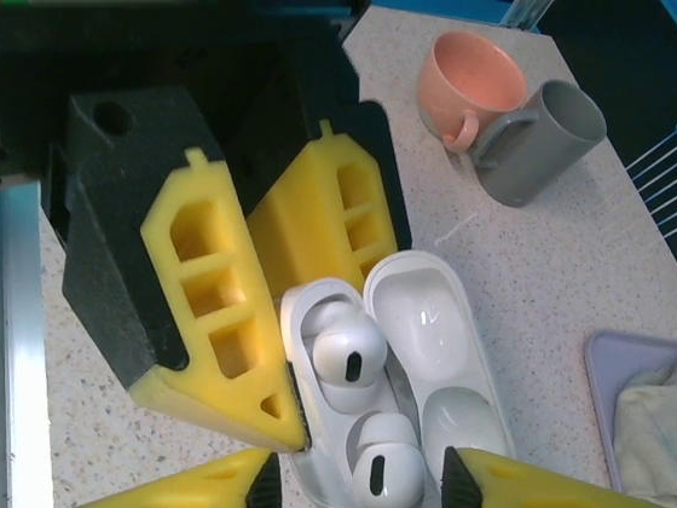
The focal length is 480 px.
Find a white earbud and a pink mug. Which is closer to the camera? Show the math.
White earbud: pixel (389, 474), depth ≈ 9.3 cm
Pink mug: pixel (472, 84), depth ≈ 54.8 cm
Depths: 9.3 < 54.8
Answer: white earbud
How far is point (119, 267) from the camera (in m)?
0.076
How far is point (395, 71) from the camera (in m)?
0.572
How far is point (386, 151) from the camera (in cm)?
11.5
